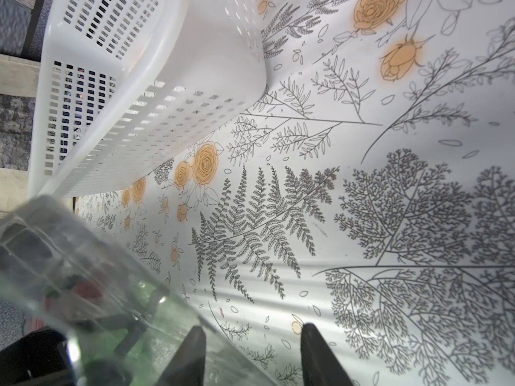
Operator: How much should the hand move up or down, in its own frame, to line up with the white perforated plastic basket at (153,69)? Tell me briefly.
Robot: You'd move 8.6 centimetres up.
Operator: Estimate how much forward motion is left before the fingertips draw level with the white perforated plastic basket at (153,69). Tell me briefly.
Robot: About 5.8 centimetres.
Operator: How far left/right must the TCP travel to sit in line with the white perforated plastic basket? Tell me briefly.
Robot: It's 4.3 centimetres to the left.
